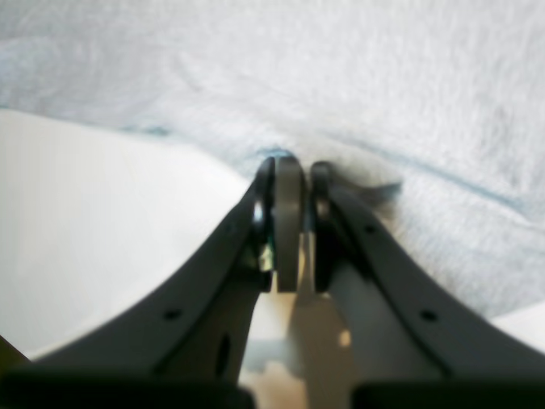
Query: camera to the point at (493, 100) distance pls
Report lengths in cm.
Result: 15.6 cm
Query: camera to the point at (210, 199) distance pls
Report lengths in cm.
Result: 23.3 cm
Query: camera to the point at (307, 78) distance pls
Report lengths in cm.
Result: 19.9 cm
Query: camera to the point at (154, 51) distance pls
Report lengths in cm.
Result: 25.2 cm
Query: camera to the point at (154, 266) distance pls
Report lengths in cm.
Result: 25.4 cm
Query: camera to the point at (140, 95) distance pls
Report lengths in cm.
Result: 25.3 cm
